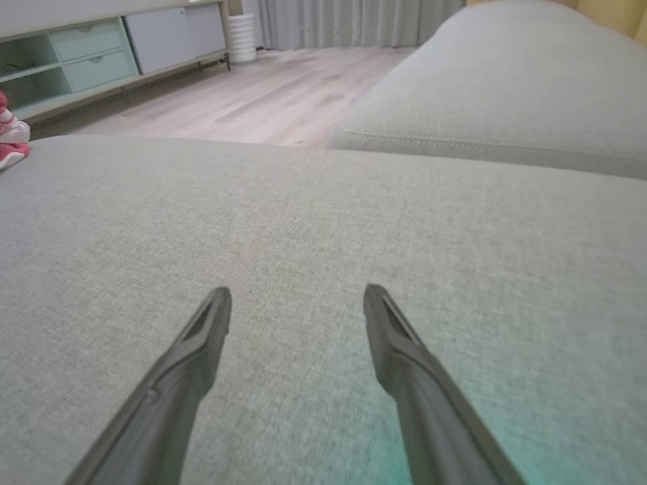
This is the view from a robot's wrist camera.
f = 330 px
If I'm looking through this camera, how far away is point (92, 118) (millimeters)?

That's 1972 mm.

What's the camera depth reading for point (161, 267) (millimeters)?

That's 165 mm.

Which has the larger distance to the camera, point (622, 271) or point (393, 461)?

Point (622, 271) is farther.

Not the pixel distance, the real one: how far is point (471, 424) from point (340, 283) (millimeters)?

Around 92 mm, point to point.

